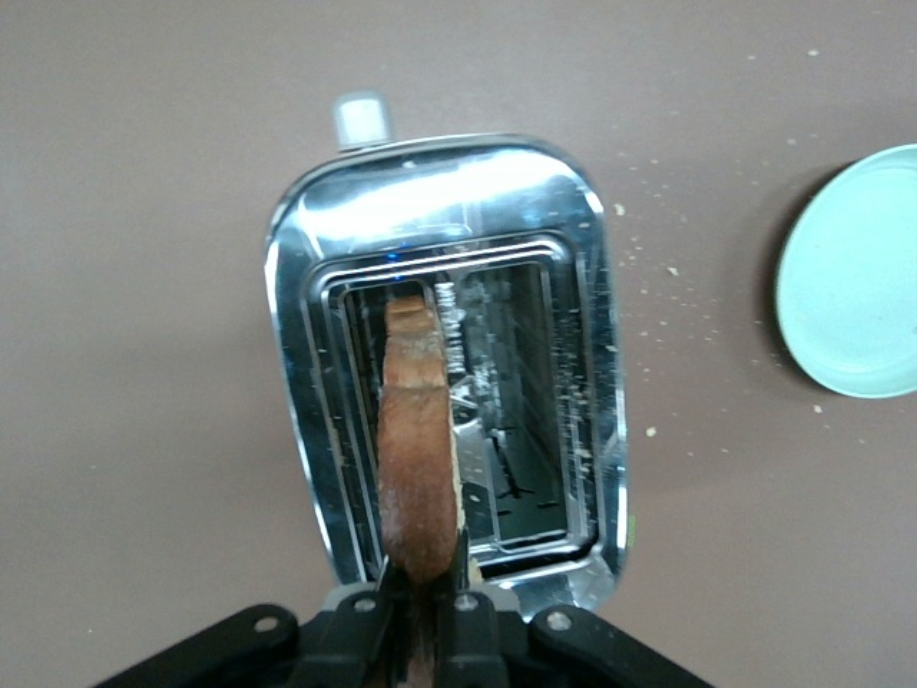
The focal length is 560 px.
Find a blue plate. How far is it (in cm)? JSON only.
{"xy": [848, 264], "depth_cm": 44.1}
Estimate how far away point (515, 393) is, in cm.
25.3
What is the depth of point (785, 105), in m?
0.411
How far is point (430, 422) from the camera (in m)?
0.129
